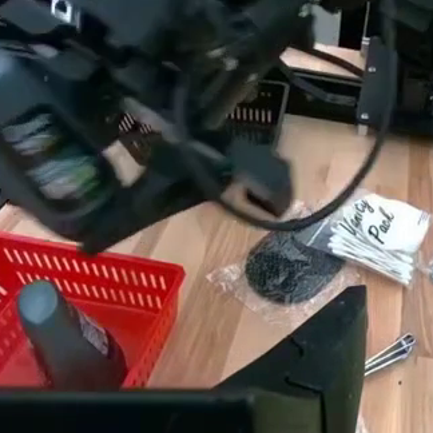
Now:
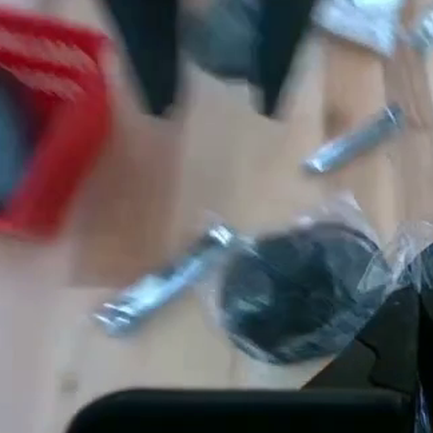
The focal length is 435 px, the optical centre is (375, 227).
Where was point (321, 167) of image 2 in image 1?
hidden
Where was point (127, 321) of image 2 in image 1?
out of view
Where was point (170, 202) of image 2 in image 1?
hidden
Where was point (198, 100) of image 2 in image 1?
[247, 318]
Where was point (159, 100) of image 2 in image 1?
moved
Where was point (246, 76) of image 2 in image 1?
[289, 299]
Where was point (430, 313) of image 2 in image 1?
on the gripper
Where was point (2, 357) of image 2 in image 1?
out of view
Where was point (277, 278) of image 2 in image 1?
out of view
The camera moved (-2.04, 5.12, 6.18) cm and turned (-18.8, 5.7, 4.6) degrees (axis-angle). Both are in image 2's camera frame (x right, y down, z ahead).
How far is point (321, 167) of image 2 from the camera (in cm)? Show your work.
In image 1: hidden, so can't triangulate
Depth ≈ 27.7 cm
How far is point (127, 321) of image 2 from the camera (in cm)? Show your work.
In image 1: out of view, so can't triangulate
Depth ≈ 21.8 cm
